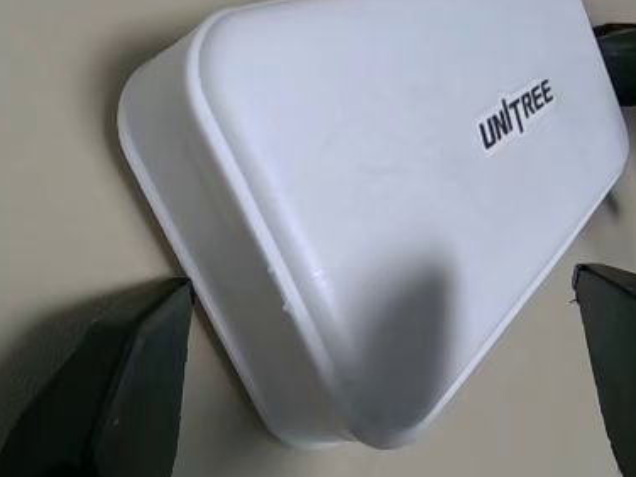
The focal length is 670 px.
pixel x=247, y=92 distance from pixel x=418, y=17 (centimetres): 6.4
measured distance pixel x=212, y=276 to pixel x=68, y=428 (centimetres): 4.8
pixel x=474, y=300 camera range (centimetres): 15.0
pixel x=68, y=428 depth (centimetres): 7.9
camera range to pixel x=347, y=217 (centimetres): 12.5
